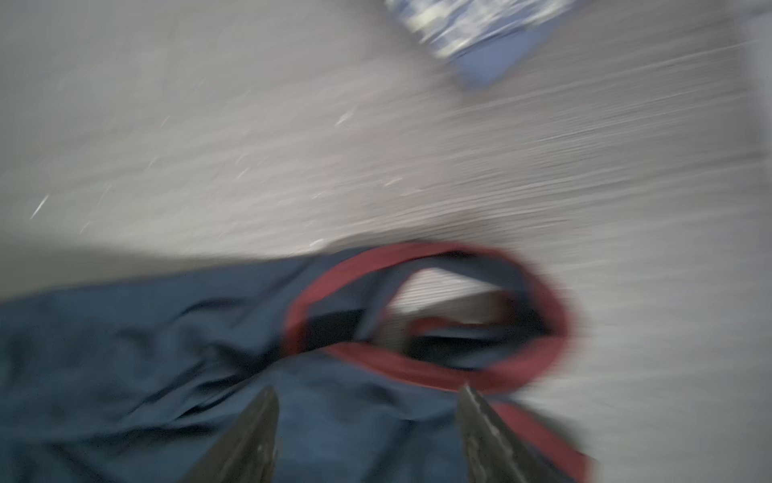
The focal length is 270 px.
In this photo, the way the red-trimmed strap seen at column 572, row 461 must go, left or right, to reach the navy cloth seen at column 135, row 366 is left.
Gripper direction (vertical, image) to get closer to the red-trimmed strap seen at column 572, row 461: down.
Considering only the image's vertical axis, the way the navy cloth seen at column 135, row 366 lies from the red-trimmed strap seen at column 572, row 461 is up.
